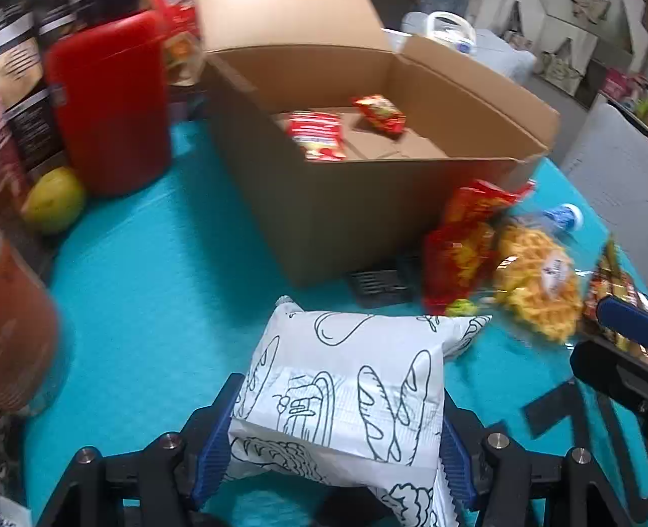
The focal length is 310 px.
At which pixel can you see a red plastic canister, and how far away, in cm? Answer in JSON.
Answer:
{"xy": [111, 103], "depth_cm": 16.1}

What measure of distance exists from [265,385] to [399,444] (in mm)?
42

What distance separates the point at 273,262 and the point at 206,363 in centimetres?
7.5

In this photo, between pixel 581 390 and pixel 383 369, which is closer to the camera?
pixel 383 369

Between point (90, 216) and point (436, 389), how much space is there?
0.272 metres

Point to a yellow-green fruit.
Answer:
(52, 202)

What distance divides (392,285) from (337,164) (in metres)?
0.097

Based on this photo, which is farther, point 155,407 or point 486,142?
point 486,142

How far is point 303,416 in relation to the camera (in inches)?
2.88

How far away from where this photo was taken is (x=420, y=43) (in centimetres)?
28.8

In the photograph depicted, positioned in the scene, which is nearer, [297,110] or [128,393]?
[128,393]

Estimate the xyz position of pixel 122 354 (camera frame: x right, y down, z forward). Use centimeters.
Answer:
(-11.1, 4.6, 13.6)

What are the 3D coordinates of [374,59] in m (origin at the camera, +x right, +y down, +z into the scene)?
(0.059, -0.252, 0.316)

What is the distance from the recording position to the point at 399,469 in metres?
0.060

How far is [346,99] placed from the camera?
0.348m

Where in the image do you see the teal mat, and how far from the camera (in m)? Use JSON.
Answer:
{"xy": [155, 284], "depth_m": 0.169}

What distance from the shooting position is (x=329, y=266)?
0.573ft

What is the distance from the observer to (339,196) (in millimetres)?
132

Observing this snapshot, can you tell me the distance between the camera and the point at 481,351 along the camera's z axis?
0.164 meters

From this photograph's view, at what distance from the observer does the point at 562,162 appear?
149.1 cm
